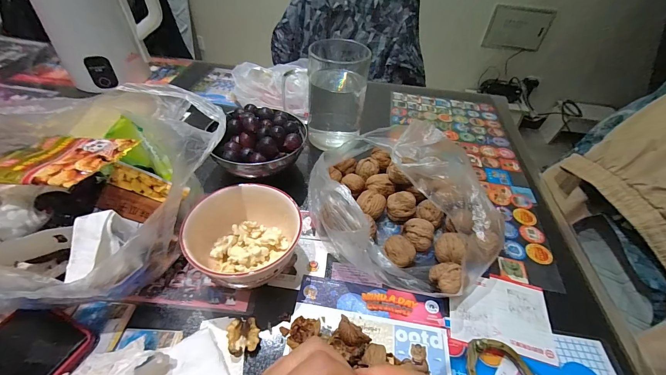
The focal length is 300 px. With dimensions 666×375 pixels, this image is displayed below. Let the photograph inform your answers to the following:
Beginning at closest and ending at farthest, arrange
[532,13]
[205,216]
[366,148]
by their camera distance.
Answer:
[205,216] < [366,148] < [532,13]

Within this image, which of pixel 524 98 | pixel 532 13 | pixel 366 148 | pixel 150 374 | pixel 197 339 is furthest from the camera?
pixel 524 98

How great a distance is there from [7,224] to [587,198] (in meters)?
0.884

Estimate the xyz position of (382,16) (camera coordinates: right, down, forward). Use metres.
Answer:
(0.177, -0.602, 1.053)

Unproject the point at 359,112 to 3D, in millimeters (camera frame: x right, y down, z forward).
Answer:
(41, -115, 460)

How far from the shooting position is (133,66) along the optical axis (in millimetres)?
577

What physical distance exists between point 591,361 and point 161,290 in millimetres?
431

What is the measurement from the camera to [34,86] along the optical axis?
579 millimetres

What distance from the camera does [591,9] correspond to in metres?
1.670

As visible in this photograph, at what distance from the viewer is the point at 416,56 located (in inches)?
44.09

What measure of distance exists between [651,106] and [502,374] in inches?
23.38

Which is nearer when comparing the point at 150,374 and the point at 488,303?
the point at 150,374

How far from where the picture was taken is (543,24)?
64.62 inches

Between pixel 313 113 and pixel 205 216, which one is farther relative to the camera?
pixel 313 113

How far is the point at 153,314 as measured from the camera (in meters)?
0.291

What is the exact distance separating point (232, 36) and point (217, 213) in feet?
6.275

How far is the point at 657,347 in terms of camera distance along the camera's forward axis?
1.472 ft

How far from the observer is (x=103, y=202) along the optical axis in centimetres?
28.5

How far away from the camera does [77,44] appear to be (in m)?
0.516

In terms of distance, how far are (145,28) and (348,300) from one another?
63.3 cm

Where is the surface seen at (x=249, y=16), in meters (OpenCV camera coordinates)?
(-0.523, -1.071, 1.874)

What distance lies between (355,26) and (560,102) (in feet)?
5.516

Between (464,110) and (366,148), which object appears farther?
(464,110)
